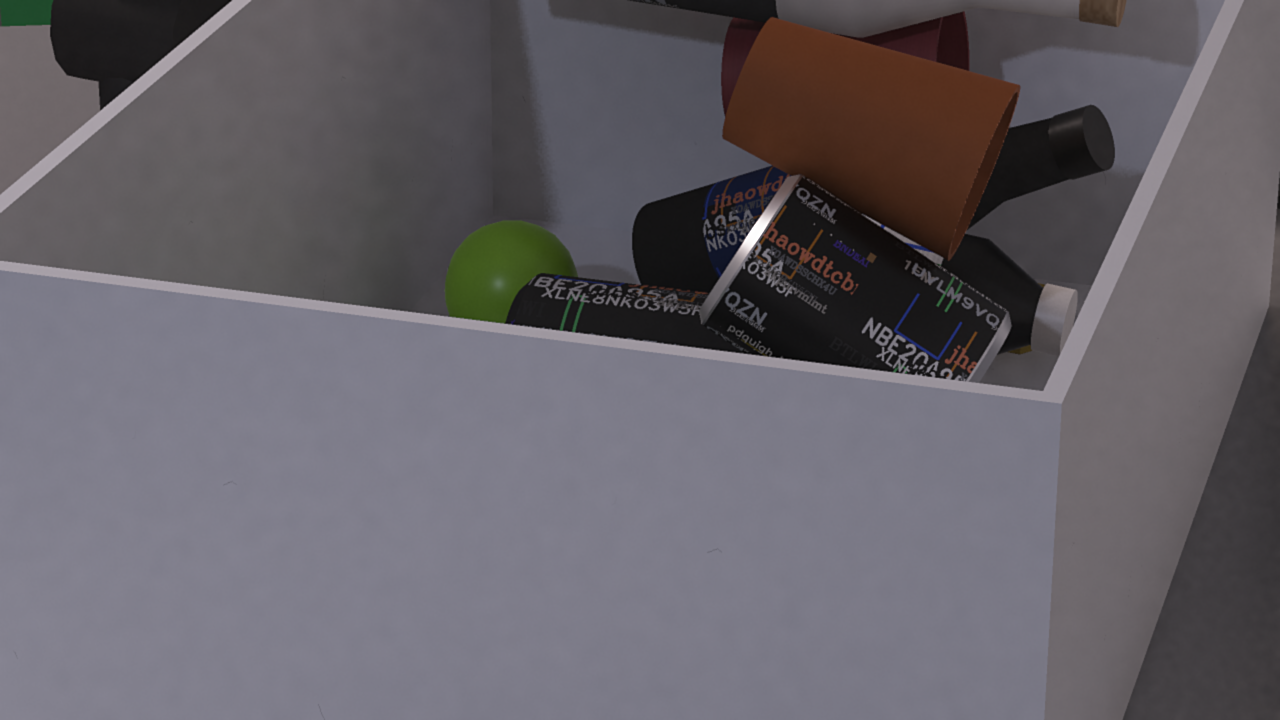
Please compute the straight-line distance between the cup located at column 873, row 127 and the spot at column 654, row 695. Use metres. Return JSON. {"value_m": 0.3}
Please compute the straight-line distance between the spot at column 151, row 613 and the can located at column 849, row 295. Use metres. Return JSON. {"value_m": 0.3}
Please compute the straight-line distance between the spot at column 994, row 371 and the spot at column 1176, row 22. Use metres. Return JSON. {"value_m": 0.2}
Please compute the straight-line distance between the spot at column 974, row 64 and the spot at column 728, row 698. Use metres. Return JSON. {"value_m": 0.6}
